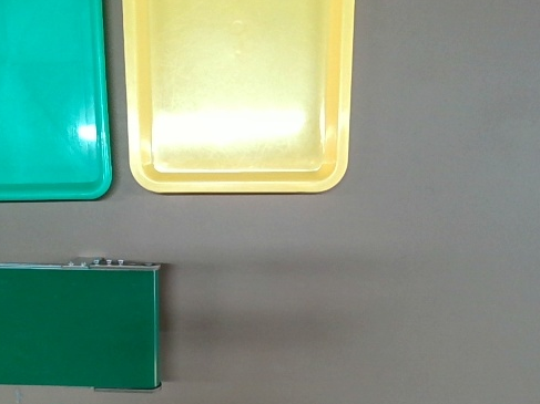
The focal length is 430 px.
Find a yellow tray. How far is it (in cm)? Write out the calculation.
Position in the image: (238, 79)
Edges: (128, 94), (349, 94)
Size in pixels = 349 − 128 = 221 px
Real size ≈ 26.1 cm
Depth = focal length × real size ÷ size in pixels = 430 × 26.1 ÷ 221 = 50.8 cm
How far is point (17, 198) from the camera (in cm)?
53.6
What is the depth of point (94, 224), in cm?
56.0
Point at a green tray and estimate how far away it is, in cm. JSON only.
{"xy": [0, 73], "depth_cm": 52.9}
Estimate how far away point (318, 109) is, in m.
0.527
